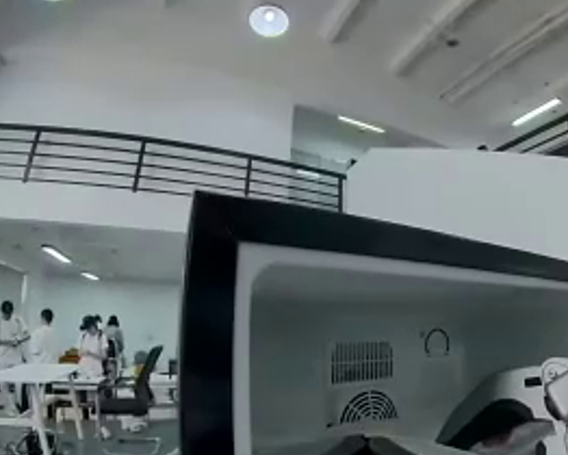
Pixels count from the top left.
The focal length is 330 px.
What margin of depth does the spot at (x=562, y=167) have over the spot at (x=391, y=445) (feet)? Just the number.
5.6
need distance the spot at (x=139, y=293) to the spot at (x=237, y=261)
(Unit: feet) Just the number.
17.6
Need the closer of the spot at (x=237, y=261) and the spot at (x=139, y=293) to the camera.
spot at (x=237, y=261)
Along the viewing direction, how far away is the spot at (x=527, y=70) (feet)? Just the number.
15.5
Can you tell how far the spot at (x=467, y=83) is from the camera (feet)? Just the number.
17.6
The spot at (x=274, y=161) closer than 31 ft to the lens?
Yes
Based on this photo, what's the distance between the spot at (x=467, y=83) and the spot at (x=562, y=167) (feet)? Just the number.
14.6
